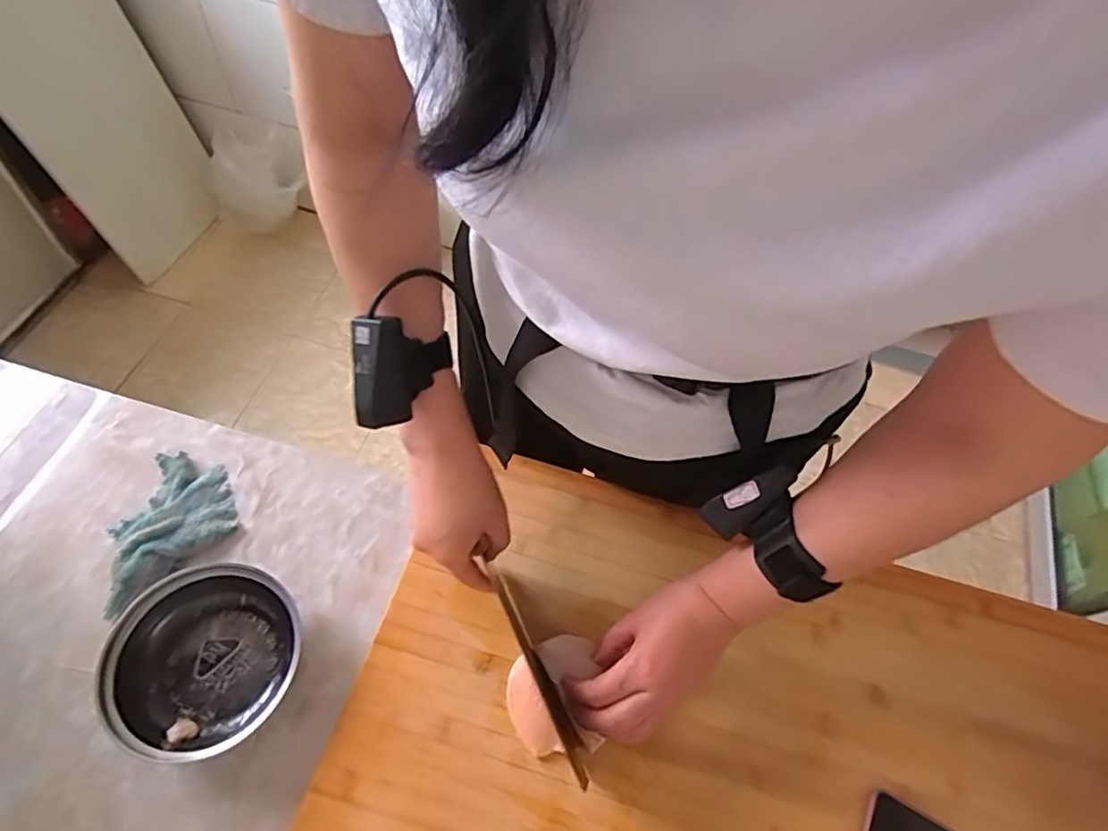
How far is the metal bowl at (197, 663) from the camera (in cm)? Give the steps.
Endpoints: (97, 663), (298, 663)
Actual size ≈ 16.4 cm
Apparent size = 298 - 97 = 201 px
Focal length ≈ 600 px
Depth = focal length × actual size / apparent size = 600 × 16.4 / 201 = 49.0 cm
